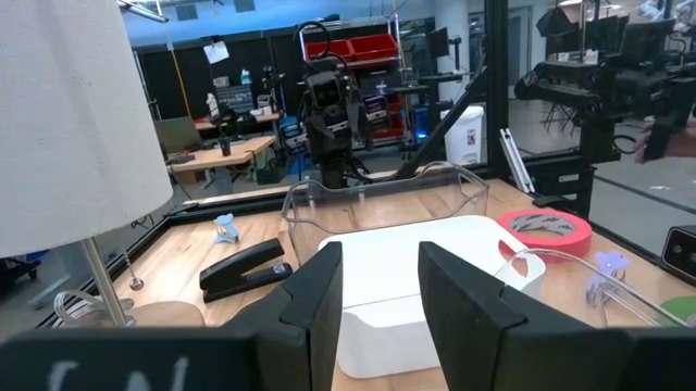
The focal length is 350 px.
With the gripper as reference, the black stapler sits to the left.
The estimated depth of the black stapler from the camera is 47.3cm.
